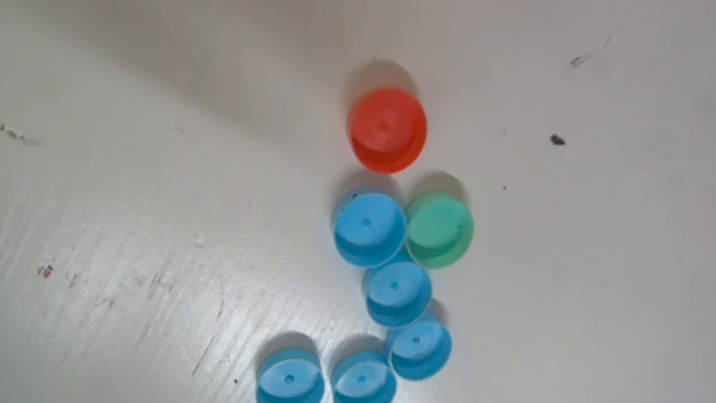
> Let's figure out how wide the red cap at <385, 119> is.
2.6 cm.
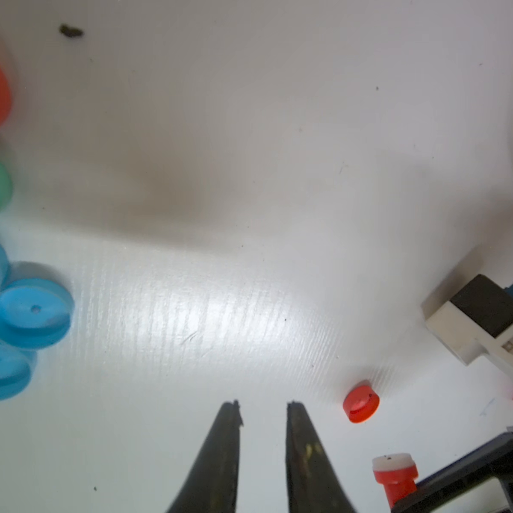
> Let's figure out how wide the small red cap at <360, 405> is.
2.5 cm.
